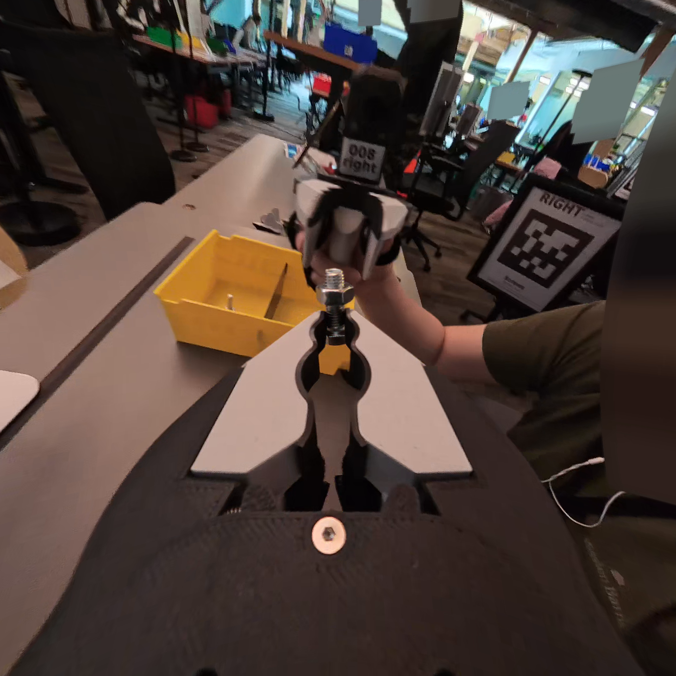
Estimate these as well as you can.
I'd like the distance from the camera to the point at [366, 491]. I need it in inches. 14.5 in
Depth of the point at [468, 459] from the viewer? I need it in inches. 2.6 in
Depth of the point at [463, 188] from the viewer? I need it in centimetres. 210.8 cm
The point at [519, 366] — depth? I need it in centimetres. 40.5 cm
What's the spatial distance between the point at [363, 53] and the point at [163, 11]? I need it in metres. 3.109 m
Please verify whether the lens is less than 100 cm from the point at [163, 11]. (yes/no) no
